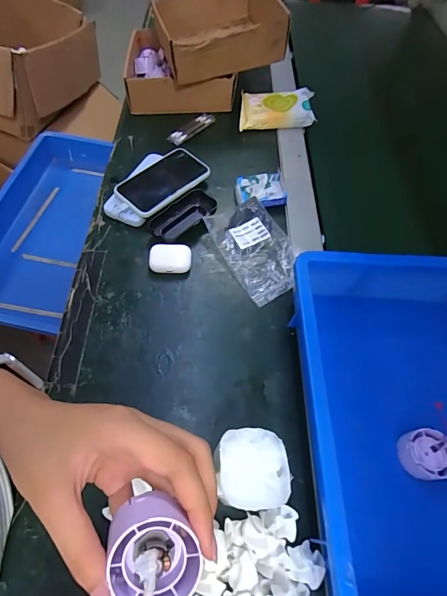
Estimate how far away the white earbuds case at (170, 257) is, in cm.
50.7
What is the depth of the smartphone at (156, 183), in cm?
56.9
